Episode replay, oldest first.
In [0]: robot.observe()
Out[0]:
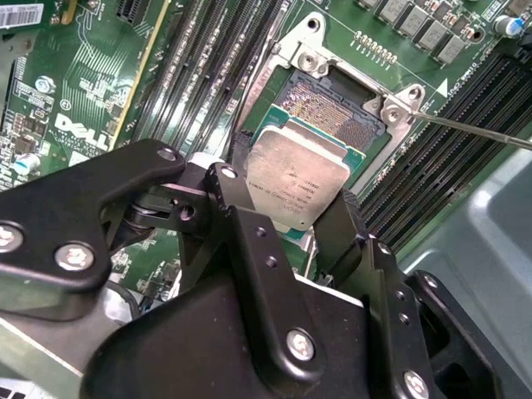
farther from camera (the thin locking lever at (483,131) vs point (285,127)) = point (285,127)
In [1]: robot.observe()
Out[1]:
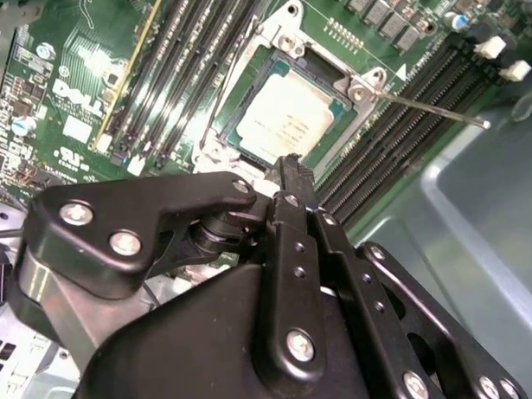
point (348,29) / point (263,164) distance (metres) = 0.084
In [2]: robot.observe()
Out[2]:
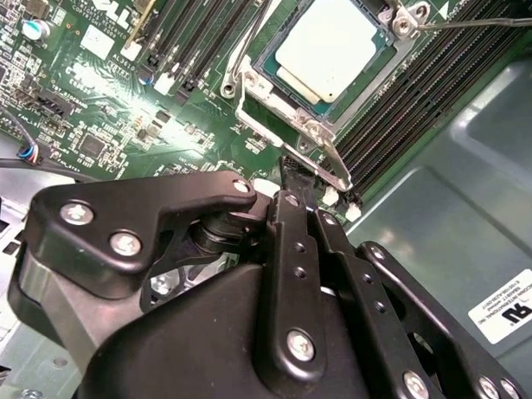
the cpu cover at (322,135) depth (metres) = 0.203
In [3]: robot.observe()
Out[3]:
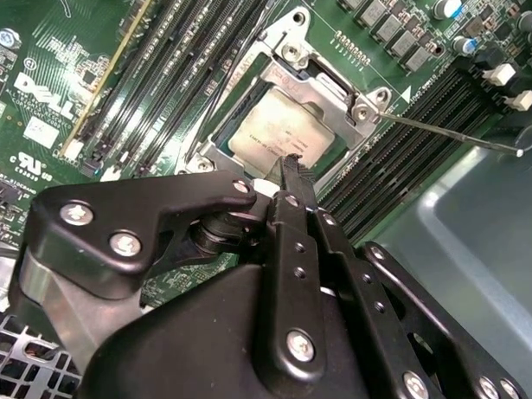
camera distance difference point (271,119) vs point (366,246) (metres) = 0.038
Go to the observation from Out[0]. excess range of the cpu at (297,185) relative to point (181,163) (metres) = 0.037
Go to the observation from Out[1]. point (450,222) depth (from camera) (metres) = 0.180
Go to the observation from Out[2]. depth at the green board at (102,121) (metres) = 0.190
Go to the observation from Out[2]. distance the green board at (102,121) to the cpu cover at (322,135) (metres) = 0.126
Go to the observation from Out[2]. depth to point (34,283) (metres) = 0.071
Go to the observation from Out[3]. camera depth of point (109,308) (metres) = 0.067
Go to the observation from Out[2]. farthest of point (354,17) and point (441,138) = point (441,138)
